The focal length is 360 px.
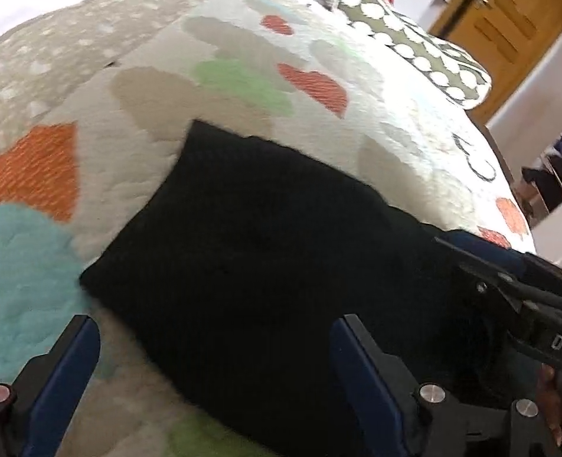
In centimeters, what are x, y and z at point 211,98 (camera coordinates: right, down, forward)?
(-5.3, -10.3, 27.3)

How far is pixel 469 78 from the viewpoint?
67.3 centimetres

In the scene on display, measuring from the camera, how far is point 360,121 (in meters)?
0.387

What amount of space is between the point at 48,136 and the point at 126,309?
0.119m

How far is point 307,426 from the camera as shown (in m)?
0.148

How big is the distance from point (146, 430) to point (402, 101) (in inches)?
20.62

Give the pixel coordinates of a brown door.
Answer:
(516, 7)

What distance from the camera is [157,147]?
0.215 metres

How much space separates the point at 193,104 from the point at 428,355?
24.0cm

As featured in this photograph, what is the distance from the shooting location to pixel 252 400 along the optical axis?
146mm

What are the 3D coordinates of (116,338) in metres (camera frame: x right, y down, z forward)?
(-0.069, 0.048, 0.138)

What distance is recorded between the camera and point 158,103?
24.0 cm

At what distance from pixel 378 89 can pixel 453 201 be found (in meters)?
0.196

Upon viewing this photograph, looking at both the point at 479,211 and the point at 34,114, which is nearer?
the point at 34,114

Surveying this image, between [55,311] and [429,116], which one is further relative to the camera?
[429,116]

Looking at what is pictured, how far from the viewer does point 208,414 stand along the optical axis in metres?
0.141

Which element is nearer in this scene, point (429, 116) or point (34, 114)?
point (34, 114)

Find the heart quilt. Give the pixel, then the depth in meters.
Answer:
(38, 184), 0.156 meters

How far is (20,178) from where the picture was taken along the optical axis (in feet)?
0.501

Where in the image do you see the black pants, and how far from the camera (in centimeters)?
[263, 265], 17.7 centimeters
